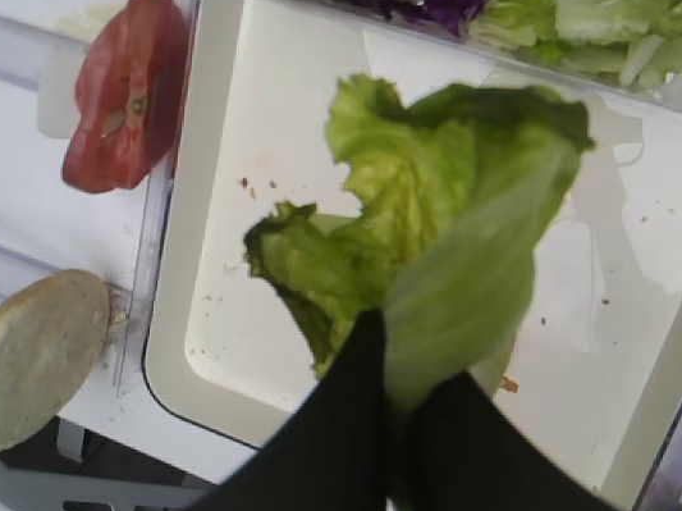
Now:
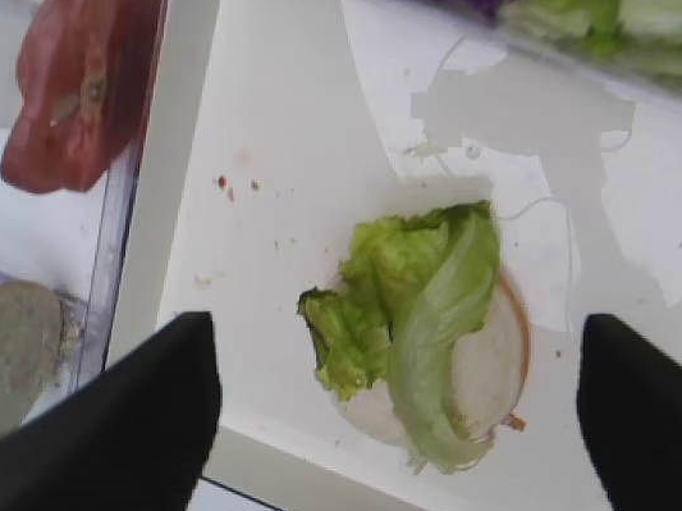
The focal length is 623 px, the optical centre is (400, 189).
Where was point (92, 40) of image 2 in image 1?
[135, 66]
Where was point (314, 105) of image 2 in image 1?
[317, 115]
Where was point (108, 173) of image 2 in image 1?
[149, 177]
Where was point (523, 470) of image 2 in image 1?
hidden
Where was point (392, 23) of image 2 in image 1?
[379, 44]
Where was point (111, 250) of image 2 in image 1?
[152, 245]
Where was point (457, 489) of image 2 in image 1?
hidden
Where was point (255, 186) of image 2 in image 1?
[273, 185]
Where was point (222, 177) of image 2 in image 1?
[244, 178]
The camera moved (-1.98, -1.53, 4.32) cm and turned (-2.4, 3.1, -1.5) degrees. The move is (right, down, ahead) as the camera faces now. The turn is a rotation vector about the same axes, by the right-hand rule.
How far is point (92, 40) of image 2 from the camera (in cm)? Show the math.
Match in image 1: (135, 66)
Lens distortion: small
With the camera's turn undone = (135, 66) rotated by (2.4, -3.1, 1.5) degrees = (95, 28)
Disparity in y = 28 - 40 = -12 px
Pixels from centre = 28 - 189 = -161 px
Depth = (focal length * move down - pixels from centre * move ahead) / disparity = (623 * (-1.53) - (-161) * 4.32) / (-12) = (-953.19 - (-695.52)) / (-12) = -257.67 / (-12) = 21.5 cm
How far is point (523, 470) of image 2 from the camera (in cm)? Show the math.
Match in image 1: hidden, so can't triangulate
Depth ~ 28.8 cm
